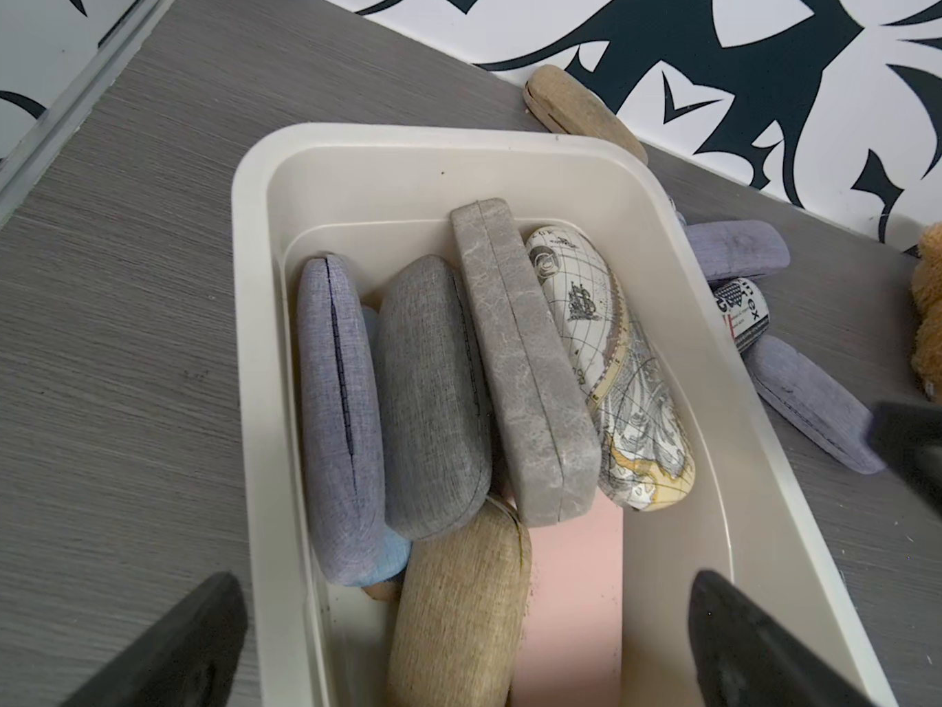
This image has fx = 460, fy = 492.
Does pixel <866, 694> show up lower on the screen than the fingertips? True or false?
True
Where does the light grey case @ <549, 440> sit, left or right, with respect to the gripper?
Right
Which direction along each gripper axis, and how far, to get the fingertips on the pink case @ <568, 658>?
Right 6.2 centimeters / down 17.3 centimeters / forward 9.0 centimeters
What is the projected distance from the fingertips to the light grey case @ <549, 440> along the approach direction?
7.9 centimeters
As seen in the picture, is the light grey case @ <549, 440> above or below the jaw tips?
Above
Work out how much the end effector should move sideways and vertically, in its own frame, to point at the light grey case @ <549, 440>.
Right 3.6 centimeters / down 2.4 centimeters
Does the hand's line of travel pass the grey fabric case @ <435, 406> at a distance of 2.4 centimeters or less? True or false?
False
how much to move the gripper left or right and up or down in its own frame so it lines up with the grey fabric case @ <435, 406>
Left 0.9 centimeters / down 3.8 centimeters
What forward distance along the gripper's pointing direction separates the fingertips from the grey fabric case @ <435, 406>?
12.2 centimeters
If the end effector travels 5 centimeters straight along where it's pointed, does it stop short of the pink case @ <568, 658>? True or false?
True
